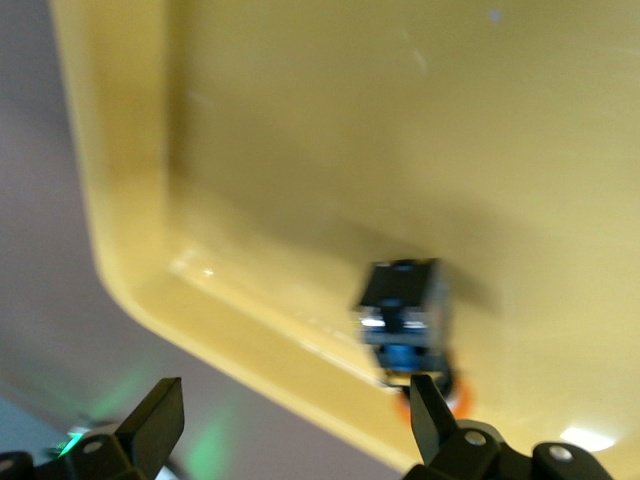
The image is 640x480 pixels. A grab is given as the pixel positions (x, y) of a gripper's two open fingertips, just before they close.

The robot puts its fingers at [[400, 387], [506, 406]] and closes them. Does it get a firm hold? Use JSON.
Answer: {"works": false, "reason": "off_balance"}

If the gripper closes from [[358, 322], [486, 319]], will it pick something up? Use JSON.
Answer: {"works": true}

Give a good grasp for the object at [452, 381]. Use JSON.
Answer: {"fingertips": [[352, 334], [505, 318]]}

